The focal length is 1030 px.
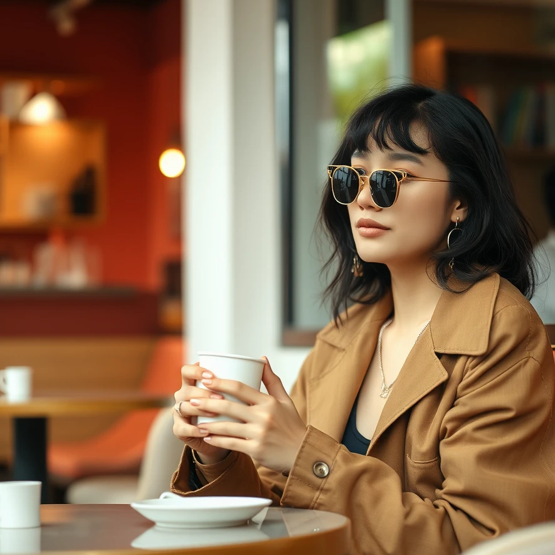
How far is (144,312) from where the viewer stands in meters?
6.47

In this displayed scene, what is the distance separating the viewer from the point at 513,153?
17.6ft

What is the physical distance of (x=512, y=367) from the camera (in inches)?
59.1

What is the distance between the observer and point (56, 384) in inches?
236

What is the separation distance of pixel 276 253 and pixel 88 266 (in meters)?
4.77

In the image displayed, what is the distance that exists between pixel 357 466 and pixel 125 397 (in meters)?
1.86

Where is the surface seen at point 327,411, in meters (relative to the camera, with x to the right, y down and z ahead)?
(0.09, 0.23, 1.77)

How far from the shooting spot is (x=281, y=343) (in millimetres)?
3986

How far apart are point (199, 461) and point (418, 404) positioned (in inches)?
14.4

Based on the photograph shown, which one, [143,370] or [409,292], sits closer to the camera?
[409,292]

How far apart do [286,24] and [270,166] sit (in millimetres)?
558

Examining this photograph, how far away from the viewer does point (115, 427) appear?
5.82 meters

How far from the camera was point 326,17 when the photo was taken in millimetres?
4061

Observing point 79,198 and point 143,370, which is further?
point 79,198

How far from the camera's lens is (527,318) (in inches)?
61.1

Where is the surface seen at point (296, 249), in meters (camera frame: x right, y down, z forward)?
(0.08, -0.11, 4.02)

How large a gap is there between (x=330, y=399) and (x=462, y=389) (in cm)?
33

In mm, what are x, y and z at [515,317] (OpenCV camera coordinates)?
(357, 59, 1541)

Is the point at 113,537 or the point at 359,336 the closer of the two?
the point at 113,537

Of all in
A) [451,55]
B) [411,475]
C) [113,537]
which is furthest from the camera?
[451,55]

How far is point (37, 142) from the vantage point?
338 inches

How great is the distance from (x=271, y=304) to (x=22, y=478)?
1.24 meters

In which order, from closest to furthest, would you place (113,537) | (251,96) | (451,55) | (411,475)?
(113,537), (411,475), (251,96), (451,55)
